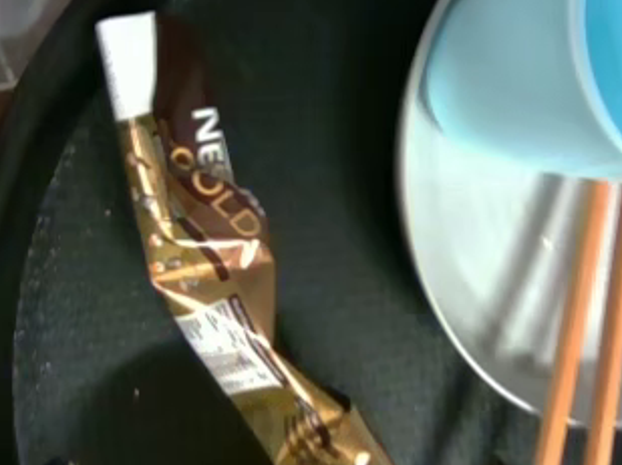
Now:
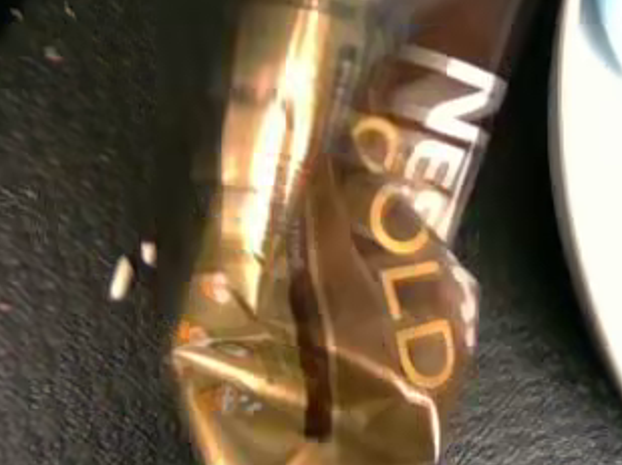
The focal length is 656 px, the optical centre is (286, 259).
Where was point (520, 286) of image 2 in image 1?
[373, 231]
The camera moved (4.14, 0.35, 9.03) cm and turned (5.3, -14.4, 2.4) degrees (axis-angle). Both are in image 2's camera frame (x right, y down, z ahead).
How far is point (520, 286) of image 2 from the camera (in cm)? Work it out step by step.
Same point in image 1: (373, 231)
Lens distortion: small
Without the rotation = (373, 231) rotated by (-5.3, 14.4, -2.4) degrees = (550, 285)
Disparity in x = 550 - 520 = 30 px
Pixels from centre = 550 - 286 = 264 px
Depth = (focal length × move right - pixels from centre × move ahead) / disparity = (656 × 4.14 - 264 × 9.03) / 30 = (2715.84 - 2383.92) / 30 = 331.92 / 30 = 11.1 cm
